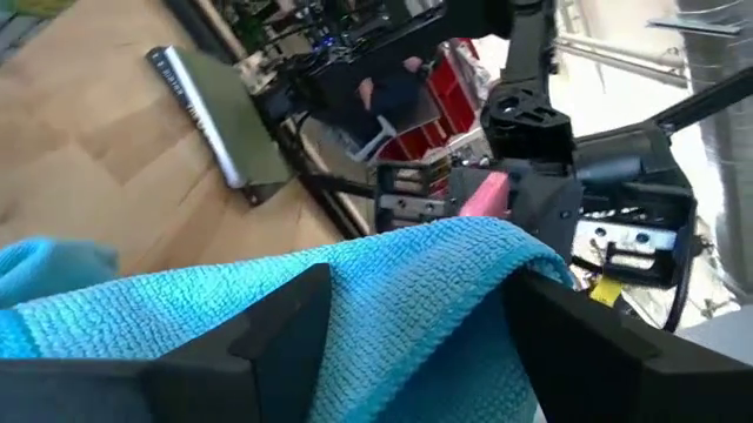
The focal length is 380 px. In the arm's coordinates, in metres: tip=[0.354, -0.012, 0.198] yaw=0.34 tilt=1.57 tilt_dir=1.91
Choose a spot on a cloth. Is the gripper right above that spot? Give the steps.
Cloth: pixel (400, 293)
Where the gripper would land: below the image
Offset right in the image ≈ -0.007 m
Offset up in the image ≈ -0.013 m (measured in the arm's xy plane; from this camera angle, the point appears above the landing spot)
Image right, in the arm's axes = (cos(yaw), sin(yaw)) = (cos(0.34), sin(0.34)) = (0.943, 0.333)
Image up, in the arm's axes = (-sin(yaw), cos(yaw)) = (-0.333, 0.943)
Move = offset right × image right + offset up × image up = -0.007 × (0.943, 0.333) + (-0.013) × (-0.333, 0.943) = (-0.002, -0.015) m
Target = tip + move = (0.354, -0.012) + (-0.002, -0.015) = (0.352, -0.027) m
Distance to move = √((-0.002)² + (-0.015)²) = 0.015 m
Lined up (within 0.02 m)? 0.015 < 0.02, so yes
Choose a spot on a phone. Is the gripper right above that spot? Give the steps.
Phone: pixel (482, 193)
Where the gripper would land: below the image
Offset right in the image ≈ 0.024 m
Offset up in the image ≈ 0.094 m
Image right, in the arm's axes = (cos(yaw), sin(yaw)) = (cos(0.34), sin(0.34)) = (0.943, 0.333)
Image up, in the arm's axes = (-sin(yaw), cos(yaw)) = (-0.333, 0.943)
Move = offset right × image right + offset up × image up = 0.024 × (0.943, 0.333) + 0.094 × (-0.333, 0.943) = (-0.009, 0.097) m
Target = tip + move = (0.354, -0.012) + (-0.009, 0.097) = (0.345, 0.085) m
Distance to move = √((-0.009)² + 0.097²) = 0.097 m
Lined up (within 0.02 m)? 0.097 ≥ 0.02, so no
